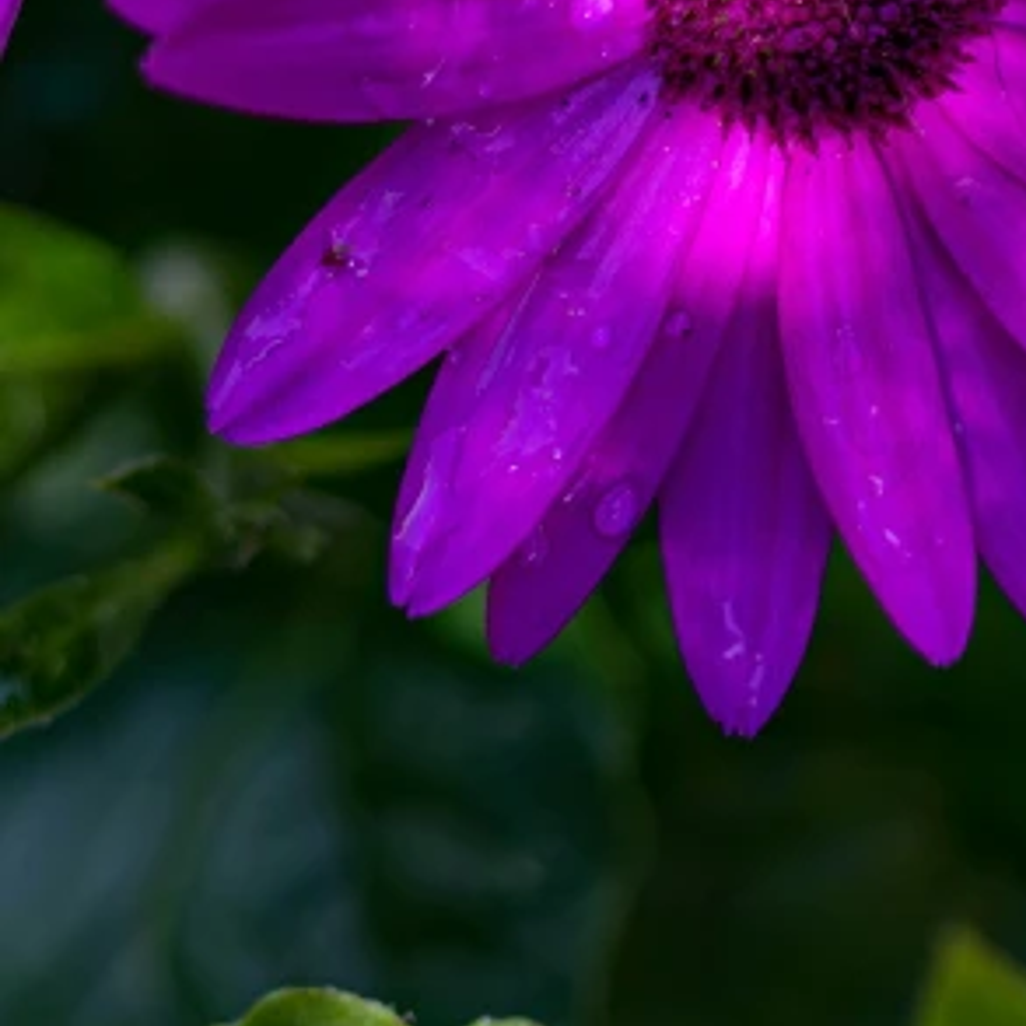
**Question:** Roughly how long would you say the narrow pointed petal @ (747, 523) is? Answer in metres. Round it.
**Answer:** 0.02

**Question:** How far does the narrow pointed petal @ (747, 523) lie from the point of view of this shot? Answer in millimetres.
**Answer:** 170

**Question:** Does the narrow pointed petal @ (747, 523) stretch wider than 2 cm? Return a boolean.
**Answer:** false

